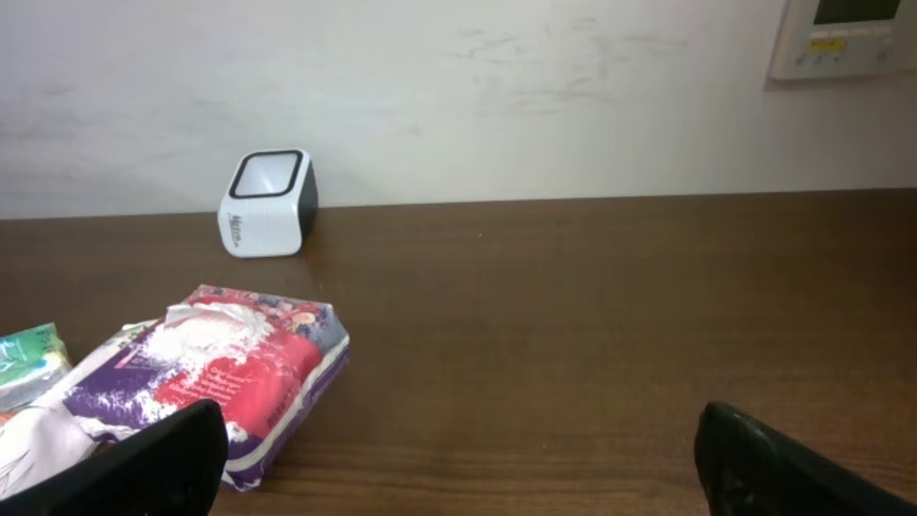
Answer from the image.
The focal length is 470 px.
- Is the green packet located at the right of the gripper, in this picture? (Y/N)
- N
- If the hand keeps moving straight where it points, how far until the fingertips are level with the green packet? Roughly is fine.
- 0.19 meters
